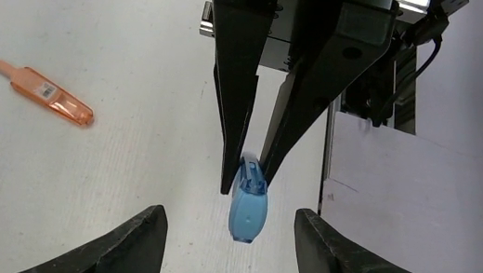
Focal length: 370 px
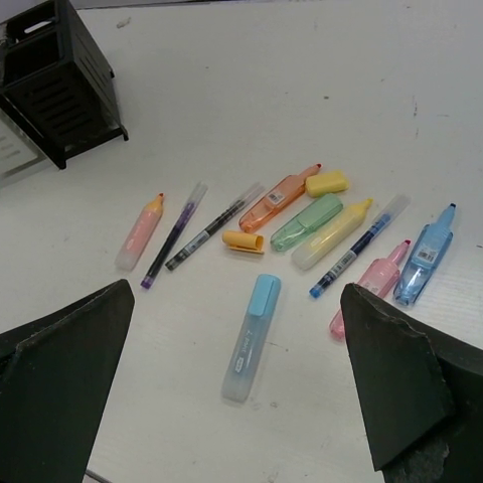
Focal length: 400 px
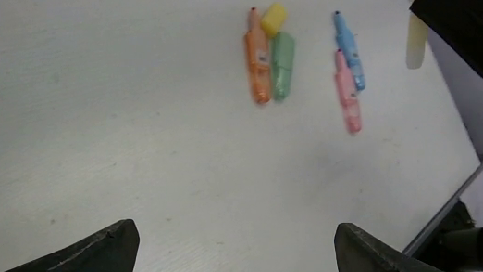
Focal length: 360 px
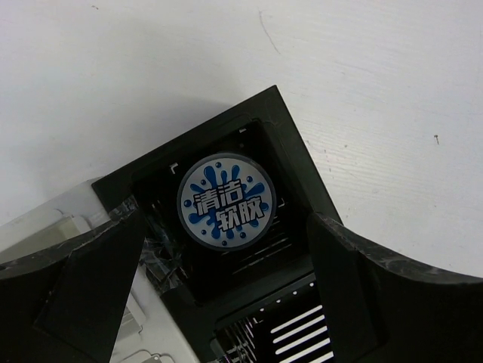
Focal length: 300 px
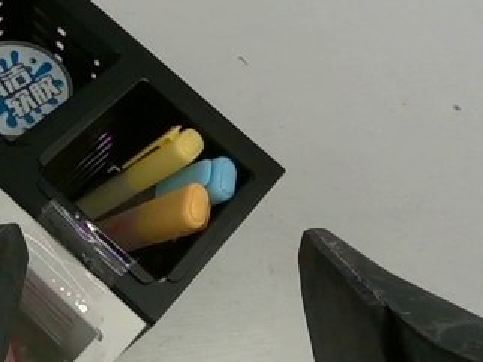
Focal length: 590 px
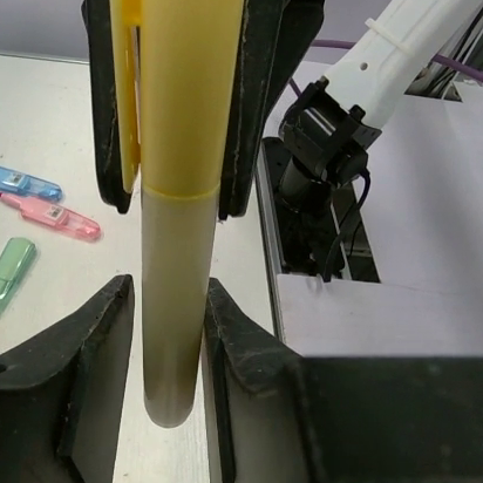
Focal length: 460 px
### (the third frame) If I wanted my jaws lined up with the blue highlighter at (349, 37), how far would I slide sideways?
14.4 centimeters right.

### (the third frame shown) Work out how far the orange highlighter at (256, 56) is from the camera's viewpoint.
40.4 centimeters.

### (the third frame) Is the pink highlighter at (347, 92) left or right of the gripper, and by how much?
13.5 centimeters right.

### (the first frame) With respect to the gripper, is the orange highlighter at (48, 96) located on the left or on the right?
Left.

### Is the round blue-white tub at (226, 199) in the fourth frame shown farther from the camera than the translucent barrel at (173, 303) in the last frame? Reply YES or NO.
YES.

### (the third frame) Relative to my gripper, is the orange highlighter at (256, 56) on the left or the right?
Right.

